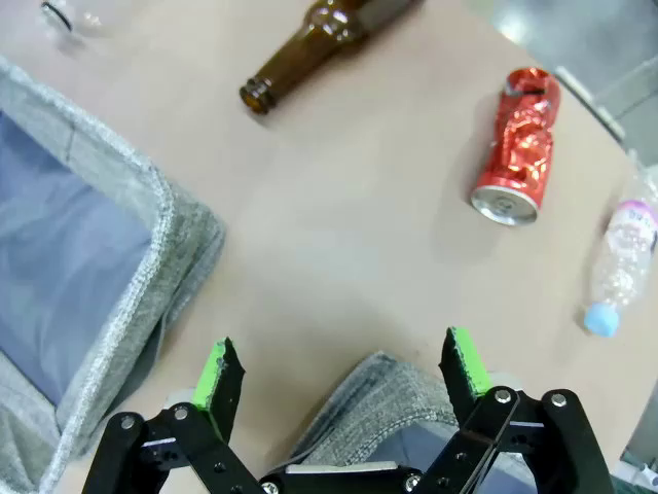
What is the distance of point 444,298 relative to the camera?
26.2 centimetres

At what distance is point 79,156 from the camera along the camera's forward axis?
215 mm

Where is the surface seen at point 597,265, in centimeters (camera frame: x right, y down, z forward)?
(24.8, 1.0, 28.4)

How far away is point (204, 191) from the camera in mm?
247

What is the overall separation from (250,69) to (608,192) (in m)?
0.350

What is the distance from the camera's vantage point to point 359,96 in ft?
0.882

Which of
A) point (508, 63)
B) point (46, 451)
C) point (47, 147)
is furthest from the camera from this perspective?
point (508, 63)

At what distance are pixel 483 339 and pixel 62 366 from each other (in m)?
0.315

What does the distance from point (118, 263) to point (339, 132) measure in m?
0.183

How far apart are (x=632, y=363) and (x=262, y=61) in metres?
0.452

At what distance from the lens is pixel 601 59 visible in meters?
1.305

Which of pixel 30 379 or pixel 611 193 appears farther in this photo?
pixel 611 193

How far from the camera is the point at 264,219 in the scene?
25.1 cm

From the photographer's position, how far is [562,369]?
27.1cm

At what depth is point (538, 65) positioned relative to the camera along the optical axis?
0.299 metres

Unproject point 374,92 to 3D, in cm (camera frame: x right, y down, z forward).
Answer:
(3.5, -12.6, 27.1)

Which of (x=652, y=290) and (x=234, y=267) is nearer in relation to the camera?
(x=234, y=267)
